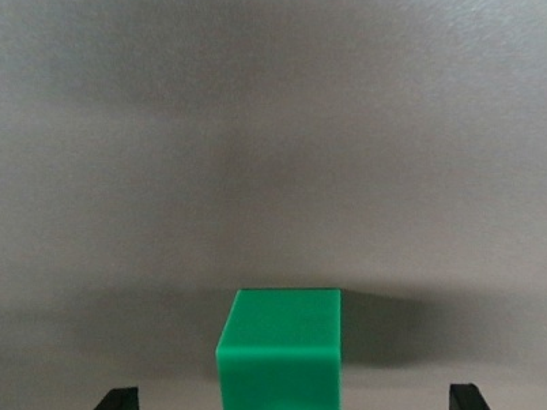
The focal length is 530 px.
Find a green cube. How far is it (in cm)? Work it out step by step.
Position in the image: (279, 346)
Opposite edges: (218, 368), (339, 368)
Size in pixels = 339 - 218 = 121 px
Physical size ≈ 3.3 cm
Distance = focal length · physical size / size in pixels = 530 · 3.3 / 121 = 14.5 cm
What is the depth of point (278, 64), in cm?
15.0
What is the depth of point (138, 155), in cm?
16.0
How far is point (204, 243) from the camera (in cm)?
17.0
